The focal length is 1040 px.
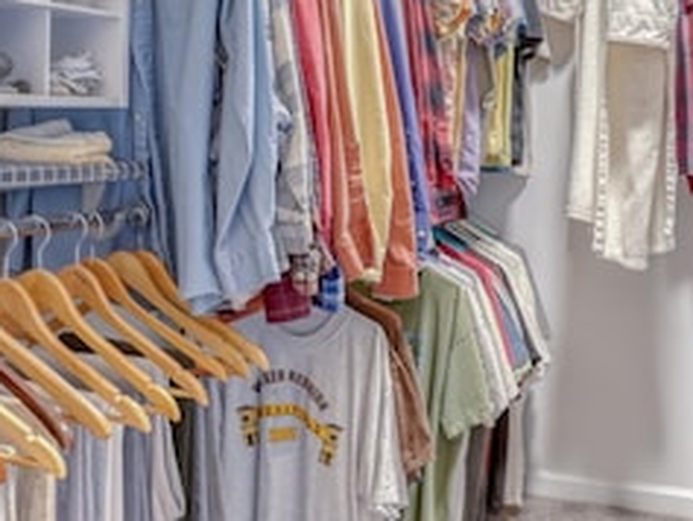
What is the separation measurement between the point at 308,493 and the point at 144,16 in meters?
1.07

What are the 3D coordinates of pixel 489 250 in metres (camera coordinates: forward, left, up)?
(3.09, -0.41, 0.04)

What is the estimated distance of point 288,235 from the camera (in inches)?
68.1

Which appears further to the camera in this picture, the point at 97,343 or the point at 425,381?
the point at 425,381

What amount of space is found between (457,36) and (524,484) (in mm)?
1655

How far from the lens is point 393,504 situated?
7.15 feet

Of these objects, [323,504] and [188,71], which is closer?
[188,71]

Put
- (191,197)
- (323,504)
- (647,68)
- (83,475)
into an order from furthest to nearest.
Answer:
(647,68)
(323,504)
(191,197)
(83,475)

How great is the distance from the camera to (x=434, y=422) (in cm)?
263

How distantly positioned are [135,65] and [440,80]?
3.13ft

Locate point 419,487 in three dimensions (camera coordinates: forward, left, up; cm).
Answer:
(273, -18, -56)

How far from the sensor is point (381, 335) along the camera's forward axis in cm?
223

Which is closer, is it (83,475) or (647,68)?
(83,475)

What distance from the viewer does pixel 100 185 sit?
1.76 m

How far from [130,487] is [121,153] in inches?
22.8

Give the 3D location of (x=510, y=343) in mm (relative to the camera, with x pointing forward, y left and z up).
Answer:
(2854, -429, -212)

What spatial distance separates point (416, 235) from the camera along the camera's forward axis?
212cm

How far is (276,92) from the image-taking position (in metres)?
1.69

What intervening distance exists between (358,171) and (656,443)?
1.97 m

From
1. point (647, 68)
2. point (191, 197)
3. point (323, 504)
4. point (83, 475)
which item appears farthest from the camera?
point (647, 68)

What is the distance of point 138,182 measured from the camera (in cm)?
178

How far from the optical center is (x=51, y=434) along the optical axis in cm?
126

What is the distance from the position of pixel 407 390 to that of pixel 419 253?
0.98 feet
